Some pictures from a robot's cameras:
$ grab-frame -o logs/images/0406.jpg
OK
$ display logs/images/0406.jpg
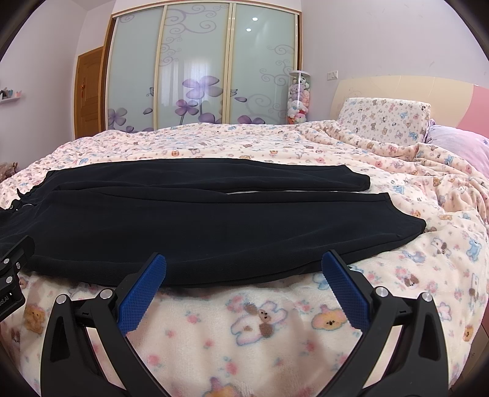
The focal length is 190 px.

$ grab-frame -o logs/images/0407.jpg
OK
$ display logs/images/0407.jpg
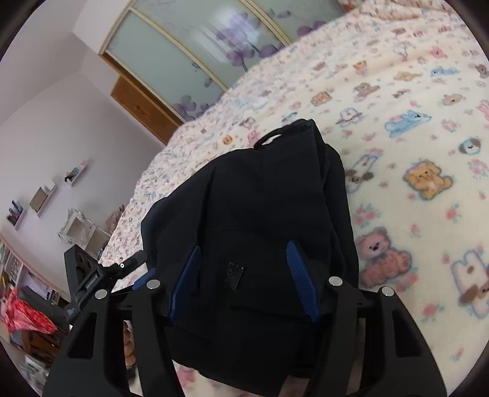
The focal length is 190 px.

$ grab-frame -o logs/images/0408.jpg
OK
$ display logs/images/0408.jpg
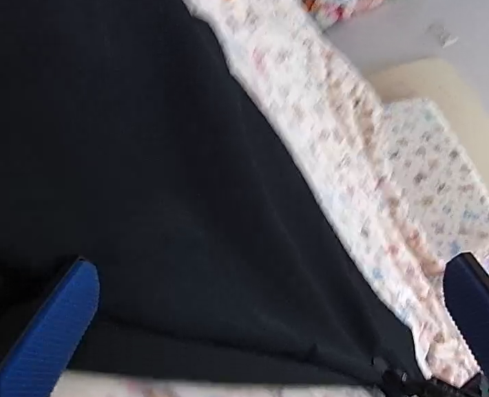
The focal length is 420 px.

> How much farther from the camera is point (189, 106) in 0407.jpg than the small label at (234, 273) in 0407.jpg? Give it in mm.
1998 mm
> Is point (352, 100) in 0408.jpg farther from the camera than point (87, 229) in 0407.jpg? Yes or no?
no
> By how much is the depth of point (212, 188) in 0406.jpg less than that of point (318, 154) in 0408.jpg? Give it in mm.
369 mm
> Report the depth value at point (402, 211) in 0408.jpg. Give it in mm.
1140 mm
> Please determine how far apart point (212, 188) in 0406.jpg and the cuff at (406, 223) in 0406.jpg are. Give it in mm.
346 mm
